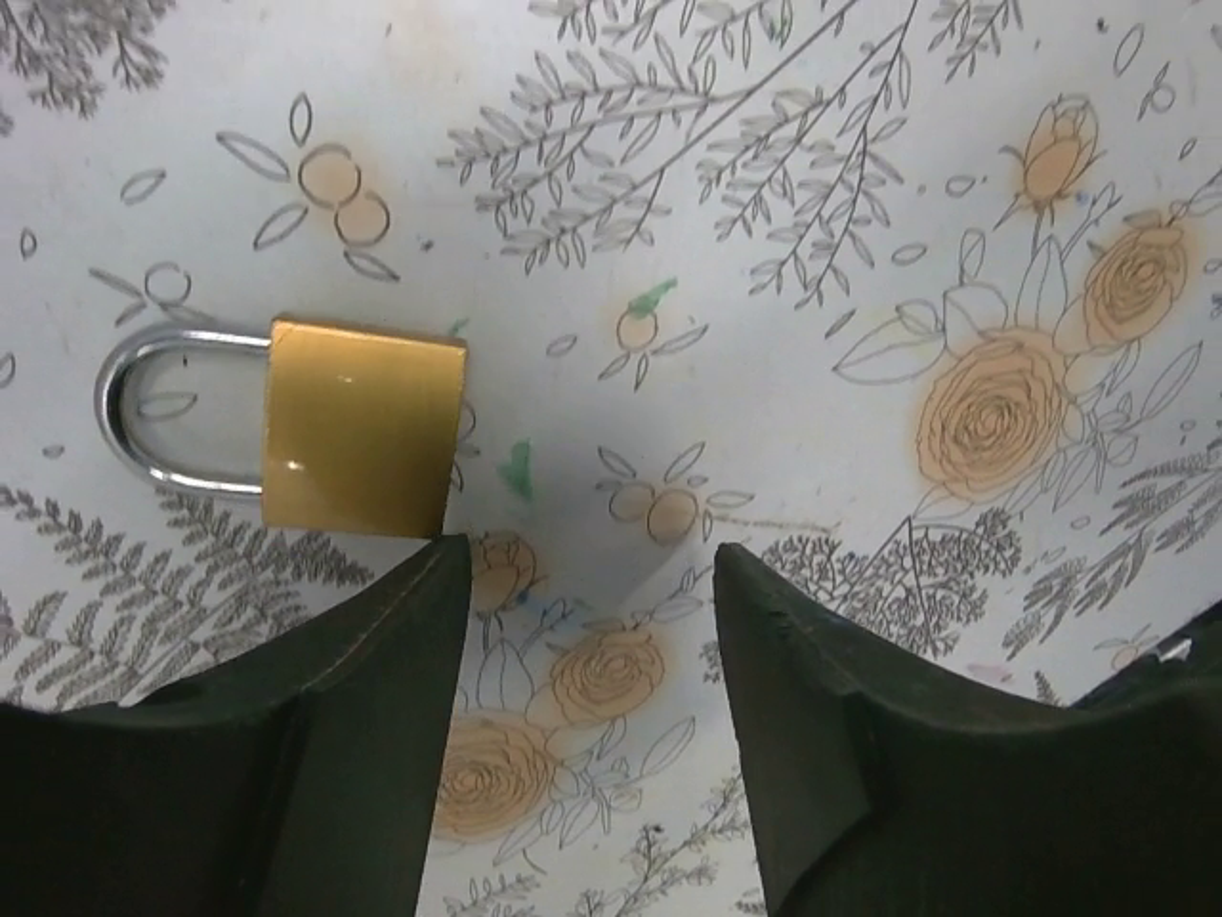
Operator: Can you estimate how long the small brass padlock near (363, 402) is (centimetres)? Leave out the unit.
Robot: 6.0
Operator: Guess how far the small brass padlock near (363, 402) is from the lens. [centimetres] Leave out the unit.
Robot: 12.7
